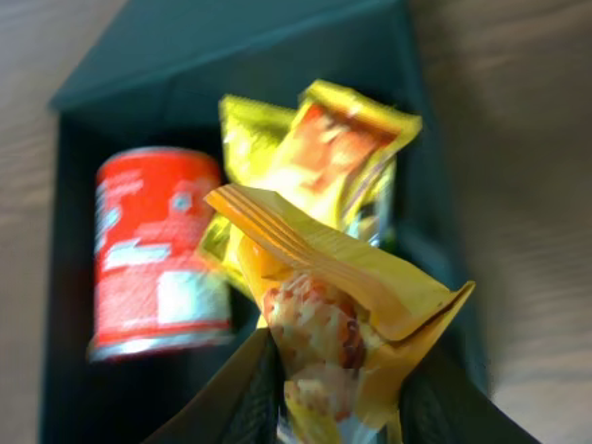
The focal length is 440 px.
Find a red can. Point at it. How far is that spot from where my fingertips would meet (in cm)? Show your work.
Where the fingertips would meet: at (331, 360), depth ≈ 9.5 cm
Red can: at (162, 300), depth ≈ 20.5 cm
Forward = object depth - fingertip depth = 20.5 - 9.5 = 11.0 cm
Right of the fingertips ≈ -8.0 cm
Down from the fingertips ≈ 1.3 cm
Total distance = √(forward² + right² + down²) = √(11.0² + (-8.0)² + 1.3²) = 13.7 cm
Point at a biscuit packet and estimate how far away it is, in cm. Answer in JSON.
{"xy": [358, 314], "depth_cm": 8.0}
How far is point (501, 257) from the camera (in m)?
0.23
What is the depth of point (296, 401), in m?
0.08
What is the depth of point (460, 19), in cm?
26.8
